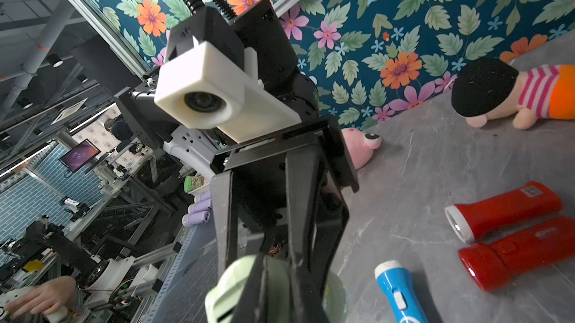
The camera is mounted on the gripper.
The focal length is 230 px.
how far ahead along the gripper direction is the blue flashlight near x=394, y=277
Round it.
13 centimeters.

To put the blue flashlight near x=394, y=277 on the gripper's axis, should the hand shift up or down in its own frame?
Down.

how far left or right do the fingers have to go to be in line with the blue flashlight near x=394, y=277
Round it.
16 centimeters right.

